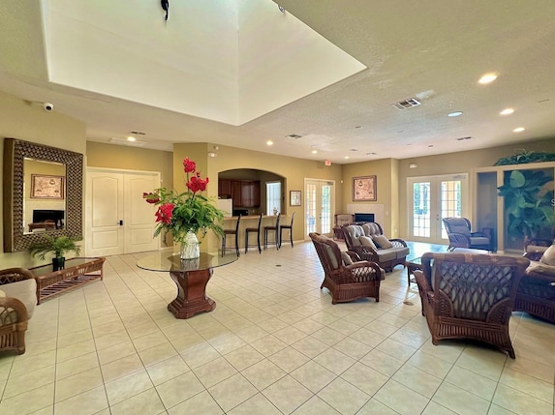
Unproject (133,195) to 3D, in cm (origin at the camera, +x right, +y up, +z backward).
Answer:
(-396, 33, -691)

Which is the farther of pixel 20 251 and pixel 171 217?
pixel 20 251

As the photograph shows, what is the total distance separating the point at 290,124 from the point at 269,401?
4238 millimetres

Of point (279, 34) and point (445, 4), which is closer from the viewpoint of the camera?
point (445, 4)

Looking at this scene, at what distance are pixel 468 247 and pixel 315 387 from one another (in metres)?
6.24

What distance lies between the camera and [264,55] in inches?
159

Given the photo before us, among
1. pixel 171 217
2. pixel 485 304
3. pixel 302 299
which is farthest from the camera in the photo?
pixel 302 299

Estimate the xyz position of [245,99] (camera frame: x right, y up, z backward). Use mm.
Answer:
(-584, 1994, -4567)

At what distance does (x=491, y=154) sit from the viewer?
7098 millimetres

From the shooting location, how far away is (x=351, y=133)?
18.2 ft

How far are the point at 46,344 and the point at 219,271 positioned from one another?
2922 millimetres

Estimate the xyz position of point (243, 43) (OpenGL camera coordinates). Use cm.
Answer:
(-59, 290, -436)

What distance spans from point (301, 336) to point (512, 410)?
1661 millimetres

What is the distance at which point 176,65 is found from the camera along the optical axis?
12.6 feet

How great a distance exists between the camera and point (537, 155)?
5.97m

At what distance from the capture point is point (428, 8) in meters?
1.89

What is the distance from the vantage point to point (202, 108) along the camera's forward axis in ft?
14.0

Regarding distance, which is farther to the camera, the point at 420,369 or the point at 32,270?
the point at 32,270

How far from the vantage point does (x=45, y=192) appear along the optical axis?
13.4 feet

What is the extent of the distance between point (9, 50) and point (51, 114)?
2.01 metres

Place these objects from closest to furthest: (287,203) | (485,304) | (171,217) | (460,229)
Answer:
(485,304)
(171,217)
(460,229)
(287,203)

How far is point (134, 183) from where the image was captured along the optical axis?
22.6ft

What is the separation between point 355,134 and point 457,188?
452 centimetres
